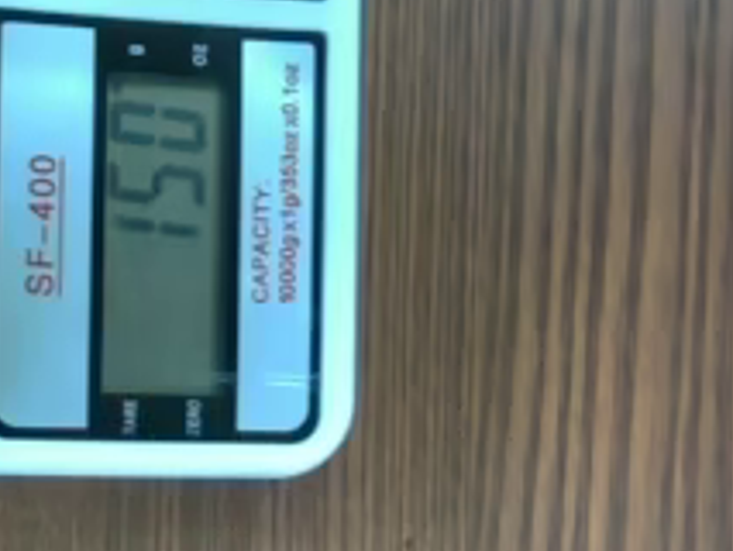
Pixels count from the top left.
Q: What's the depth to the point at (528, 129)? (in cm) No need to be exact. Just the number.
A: 22
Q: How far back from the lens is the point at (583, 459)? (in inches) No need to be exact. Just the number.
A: 8
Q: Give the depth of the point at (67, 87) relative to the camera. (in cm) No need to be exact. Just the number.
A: 18
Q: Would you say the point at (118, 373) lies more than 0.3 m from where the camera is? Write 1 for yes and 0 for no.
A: 0
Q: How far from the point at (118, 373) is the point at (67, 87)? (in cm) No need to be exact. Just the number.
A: 5
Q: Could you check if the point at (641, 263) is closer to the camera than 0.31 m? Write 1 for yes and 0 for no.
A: 1
